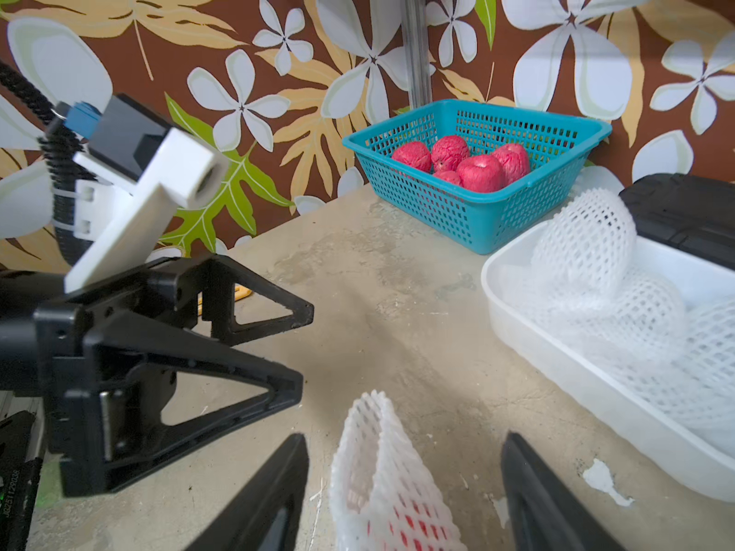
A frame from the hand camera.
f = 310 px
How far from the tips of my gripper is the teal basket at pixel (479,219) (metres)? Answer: approx. 0.308 metres
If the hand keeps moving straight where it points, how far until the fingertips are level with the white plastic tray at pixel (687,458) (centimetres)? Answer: approx. 5.9 centimetres
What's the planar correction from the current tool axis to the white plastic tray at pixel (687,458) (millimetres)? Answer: 170 millimetres to the right, 87 millimetres down
